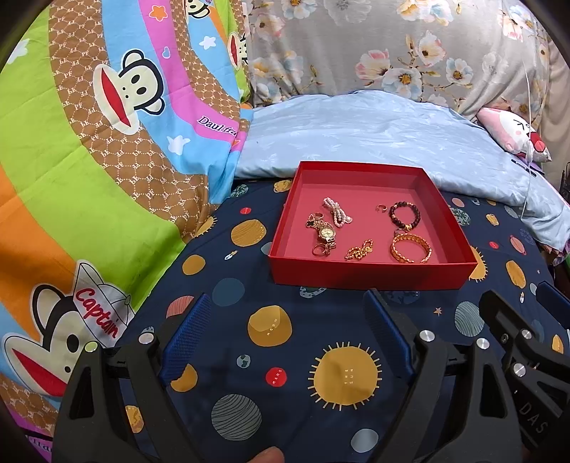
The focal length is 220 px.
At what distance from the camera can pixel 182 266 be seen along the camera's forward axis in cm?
28.9

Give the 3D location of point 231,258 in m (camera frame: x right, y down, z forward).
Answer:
(-0.073, 0.037, 0.294)

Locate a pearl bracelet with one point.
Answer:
(337,212)

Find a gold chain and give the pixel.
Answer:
(359, 250)

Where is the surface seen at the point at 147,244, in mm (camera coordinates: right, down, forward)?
(-188, 18, 257)

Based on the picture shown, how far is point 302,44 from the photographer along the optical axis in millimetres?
770

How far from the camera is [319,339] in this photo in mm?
197

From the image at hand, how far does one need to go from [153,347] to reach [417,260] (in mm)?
290

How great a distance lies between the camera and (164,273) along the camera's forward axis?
28.2cm

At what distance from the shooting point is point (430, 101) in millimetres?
812

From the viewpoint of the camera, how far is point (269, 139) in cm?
52.3

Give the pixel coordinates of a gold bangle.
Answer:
(410, 248)

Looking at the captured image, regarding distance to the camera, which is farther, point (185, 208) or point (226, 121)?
point (226, 121)

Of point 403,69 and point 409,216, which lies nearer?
point 409,216

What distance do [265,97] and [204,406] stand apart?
1245 mm

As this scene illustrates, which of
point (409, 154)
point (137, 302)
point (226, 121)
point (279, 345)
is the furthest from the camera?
point (226, 121)

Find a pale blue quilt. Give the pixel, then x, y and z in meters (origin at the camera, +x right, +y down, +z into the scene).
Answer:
(374, 142), at (0.224, -0.221, 0.485)

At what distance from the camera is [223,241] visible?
32.1 centimetres

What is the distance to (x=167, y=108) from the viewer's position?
40.2 centimetres

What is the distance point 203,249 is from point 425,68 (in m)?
1.213

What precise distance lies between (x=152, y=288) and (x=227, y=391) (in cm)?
18.2

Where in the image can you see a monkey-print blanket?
(89, 160)

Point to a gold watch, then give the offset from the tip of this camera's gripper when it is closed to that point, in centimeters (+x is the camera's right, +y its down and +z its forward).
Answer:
(326, 233), offset (5.5, -3.2, 15.9)
